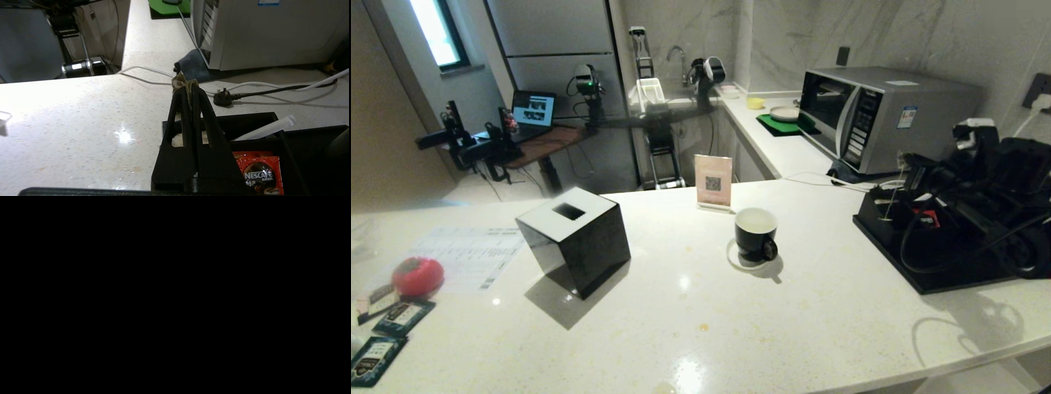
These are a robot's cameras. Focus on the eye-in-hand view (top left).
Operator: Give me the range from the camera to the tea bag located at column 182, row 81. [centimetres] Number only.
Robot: 13.0
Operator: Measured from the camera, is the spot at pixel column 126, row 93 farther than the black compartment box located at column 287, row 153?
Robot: yes
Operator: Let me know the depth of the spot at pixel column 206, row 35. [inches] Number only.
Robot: 16.4
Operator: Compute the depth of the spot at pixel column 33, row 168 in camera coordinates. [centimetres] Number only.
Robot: 28.5
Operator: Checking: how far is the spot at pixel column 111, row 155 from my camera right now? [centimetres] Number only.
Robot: 30.0
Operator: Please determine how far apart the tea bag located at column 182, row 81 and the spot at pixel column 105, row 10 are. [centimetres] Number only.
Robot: 138.8
